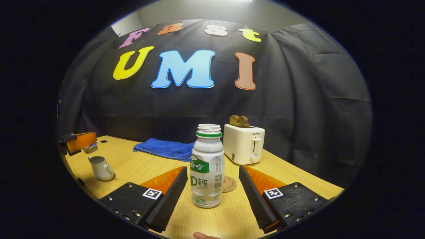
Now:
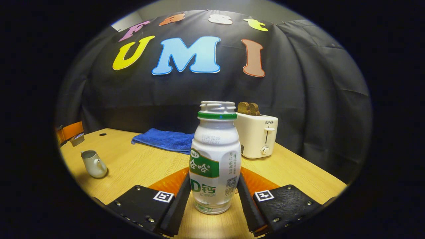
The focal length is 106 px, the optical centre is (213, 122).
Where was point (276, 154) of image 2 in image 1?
[264, 161]
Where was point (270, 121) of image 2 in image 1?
[256, 133]
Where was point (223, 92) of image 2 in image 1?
[217, 105]
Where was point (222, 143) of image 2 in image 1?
[211, 151]
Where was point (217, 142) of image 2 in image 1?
[208, 150]
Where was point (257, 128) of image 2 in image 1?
[245, 139]
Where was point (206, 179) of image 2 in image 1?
[201, 174]
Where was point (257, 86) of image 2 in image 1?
[248, 98]
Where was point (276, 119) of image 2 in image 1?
[263, 130]
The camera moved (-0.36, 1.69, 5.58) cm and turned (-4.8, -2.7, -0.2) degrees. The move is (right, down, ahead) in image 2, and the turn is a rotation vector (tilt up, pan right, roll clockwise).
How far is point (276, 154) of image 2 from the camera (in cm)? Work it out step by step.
In image 1: (264, 161)
Lens distortion: too large to triangulate
Estimated depth ~ 36.0 cm
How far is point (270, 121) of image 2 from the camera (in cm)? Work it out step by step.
In image 1: (256, 133)
Lens distortion: too large to triangulate
Estimated depth ~ 30.7 cm
